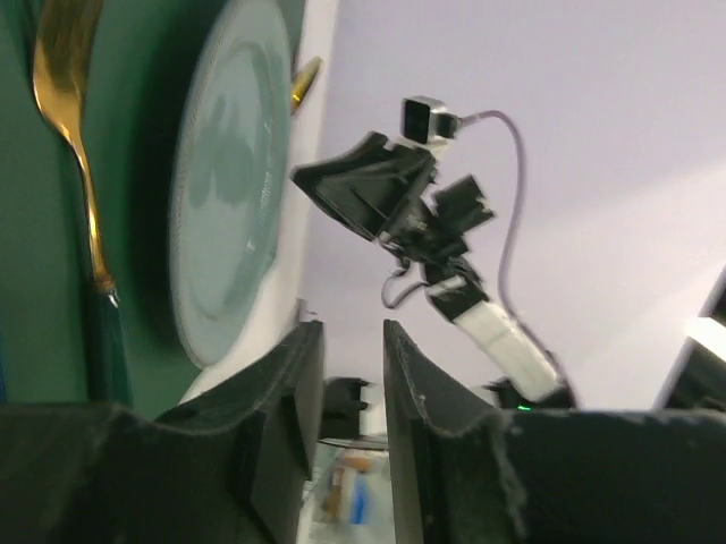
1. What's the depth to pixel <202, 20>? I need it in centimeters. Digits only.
20.2
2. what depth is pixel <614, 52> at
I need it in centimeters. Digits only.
75.8
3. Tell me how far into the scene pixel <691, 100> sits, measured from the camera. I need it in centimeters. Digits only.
77.1
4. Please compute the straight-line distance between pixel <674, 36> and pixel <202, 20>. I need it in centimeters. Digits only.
85.4
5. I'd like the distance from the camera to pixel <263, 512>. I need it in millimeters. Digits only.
69
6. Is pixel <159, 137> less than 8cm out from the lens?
No
